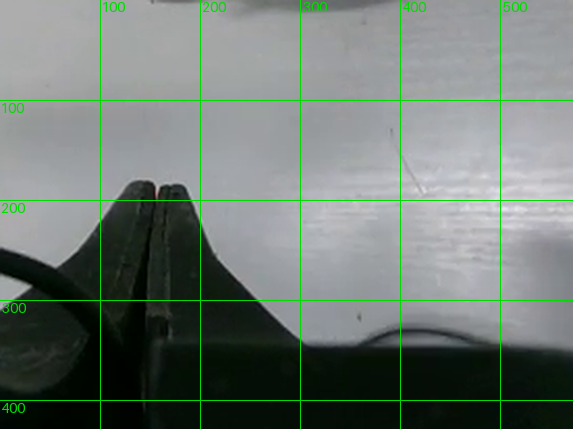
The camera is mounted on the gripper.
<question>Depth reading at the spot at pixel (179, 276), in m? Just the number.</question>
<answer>0.098</answer>
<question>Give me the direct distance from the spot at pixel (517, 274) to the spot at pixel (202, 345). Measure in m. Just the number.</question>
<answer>0.196</answer>
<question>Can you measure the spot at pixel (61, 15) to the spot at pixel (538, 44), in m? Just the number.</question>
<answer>0.196</answer>
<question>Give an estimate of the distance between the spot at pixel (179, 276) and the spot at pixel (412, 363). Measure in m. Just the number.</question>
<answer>0.066</answer>
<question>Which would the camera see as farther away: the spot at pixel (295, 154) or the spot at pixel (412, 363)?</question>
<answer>spot at pixel (295, 154)</answer>
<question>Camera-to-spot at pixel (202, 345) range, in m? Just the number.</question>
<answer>0.036</answer>
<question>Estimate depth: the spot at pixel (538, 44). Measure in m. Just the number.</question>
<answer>0.220</answer>
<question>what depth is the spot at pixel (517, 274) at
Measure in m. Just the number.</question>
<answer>0.221</answer>
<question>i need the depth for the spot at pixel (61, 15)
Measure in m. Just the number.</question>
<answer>0.327</answer>
